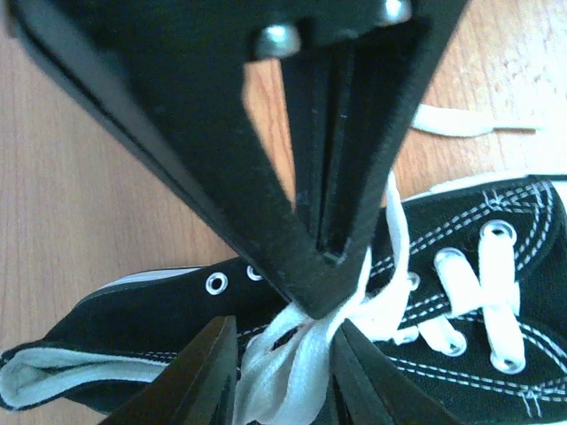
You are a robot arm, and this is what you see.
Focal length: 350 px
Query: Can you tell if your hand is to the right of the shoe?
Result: yes
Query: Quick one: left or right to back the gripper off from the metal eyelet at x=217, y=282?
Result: right
